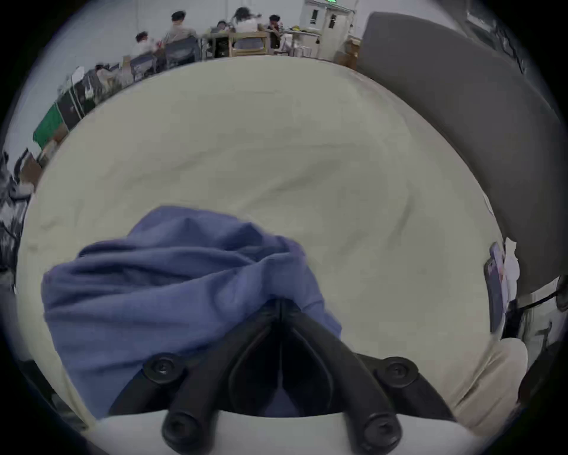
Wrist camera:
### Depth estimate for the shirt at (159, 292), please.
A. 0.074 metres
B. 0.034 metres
A

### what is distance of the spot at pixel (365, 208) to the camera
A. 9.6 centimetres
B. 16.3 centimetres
B

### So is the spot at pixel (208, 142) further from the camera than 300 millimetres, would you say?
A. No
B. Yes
A

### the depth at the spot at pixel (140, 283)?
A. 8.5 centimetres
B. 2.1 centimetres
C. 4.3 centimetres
A

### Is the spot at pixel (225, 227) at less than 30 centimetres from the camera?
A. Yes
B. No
A

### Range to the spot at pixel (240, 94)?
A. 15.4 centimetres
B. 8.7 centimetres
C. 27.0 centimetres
C

